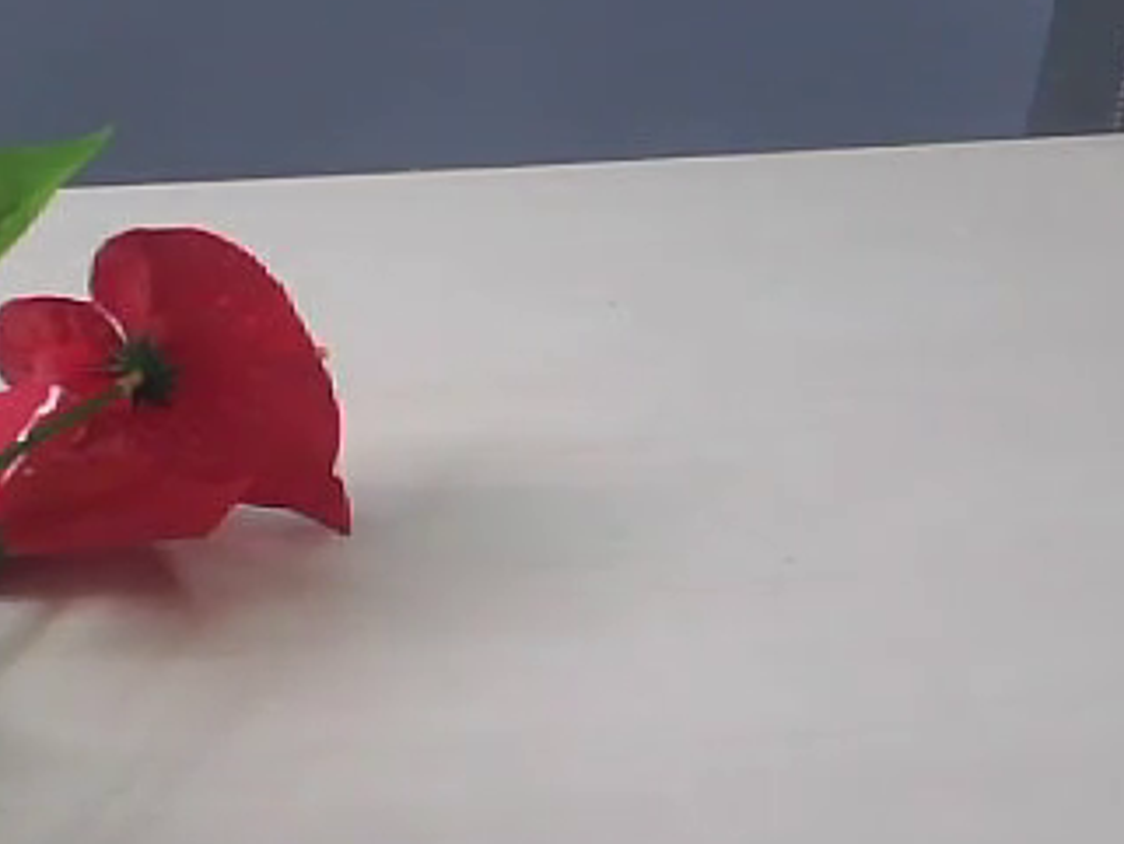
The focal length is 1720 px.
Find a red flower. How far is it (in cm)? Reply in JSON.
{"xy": [225, 418], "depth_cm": 41.7}
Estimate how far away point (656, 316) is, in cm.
56.2
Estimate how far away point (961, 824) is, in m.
0.367
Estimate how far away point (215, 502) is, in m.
0.426
